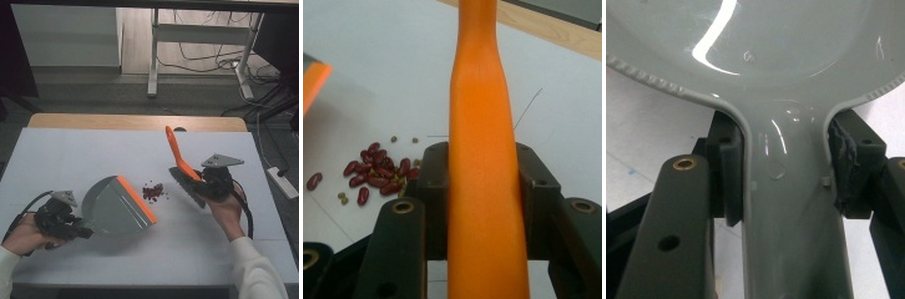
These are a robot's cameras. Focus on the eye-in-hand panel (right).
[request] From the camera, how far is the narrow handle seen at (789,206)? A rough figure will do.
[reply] I'd say 9 centimeters.
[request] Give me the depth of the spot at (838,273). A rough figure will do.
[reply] The depth is 8 centimeters.
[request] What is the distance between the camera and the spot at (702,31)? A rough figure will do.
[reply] I'd say 11 centimeters.
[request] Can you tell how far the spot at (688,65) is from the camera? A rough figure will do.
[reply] Roughly 11 centimeters.
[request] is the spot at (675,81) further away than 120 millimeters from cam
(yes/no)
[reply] No
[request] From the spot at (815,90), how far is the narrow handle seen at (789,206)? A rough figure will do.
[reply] It comes to 5 centimeters.
